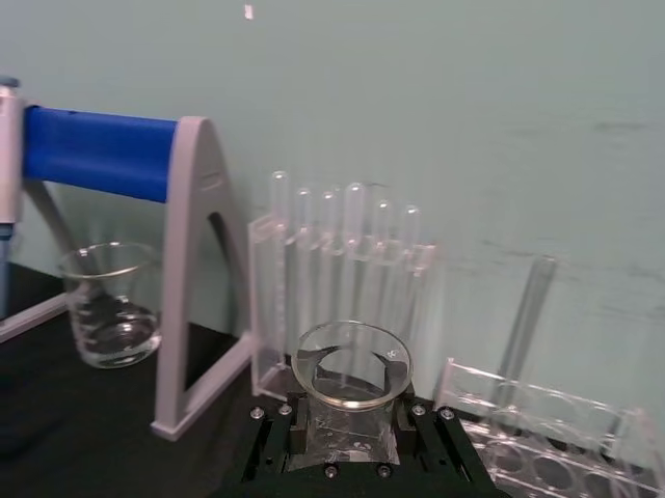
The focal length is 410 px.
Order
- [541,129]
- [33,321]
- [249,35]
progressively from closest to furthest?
[541,129] → [249,35] → [33,321]

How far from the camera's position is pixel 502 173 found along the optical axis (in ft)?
1.06

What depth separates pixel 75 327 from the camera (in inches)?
17.13

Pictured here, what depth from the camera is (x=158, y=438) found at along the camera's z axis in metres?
0.36

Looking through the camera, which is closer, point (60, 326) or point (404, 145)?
point (404, 145)

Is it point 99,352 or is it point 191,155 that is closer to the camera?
point 191,155

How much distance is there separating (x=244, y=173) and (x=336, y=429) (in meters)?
0.34

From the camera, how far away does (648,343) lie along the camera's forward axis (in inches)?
12.72

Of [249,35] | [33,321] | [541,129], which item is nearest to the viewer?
[541,129]

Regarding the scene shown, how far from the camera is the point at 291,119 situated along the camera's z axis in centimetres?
38.7

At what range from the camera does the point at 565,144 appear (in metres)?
0.30

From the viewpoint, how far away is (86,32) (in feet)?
1.49

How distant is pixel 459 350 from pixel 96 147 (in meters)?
0.39

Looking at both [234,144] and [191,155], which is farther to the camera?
[234,144]

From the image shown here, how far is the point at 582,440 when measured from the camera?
1.197 feet

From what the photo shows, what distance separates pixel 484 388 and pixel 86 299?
0.40m

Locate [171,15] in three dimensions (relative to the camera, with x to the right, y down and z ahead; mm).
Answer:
(-157, -233, 402)

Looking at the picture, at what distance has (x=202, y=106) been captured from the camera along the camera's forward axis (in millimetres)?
424

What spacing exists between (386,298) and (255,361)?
0.14 meters

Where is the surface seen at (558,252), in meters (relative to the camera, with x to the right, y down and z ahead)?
(0.184, 0.003, 0.327)

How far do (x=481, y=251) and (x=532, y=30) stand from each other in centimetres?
17.0

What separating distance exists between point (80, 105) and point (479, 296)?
0.51 m

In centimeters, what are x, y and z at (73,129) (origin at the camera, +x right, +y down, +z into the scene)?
(-23.9, -11.2, 37.7)
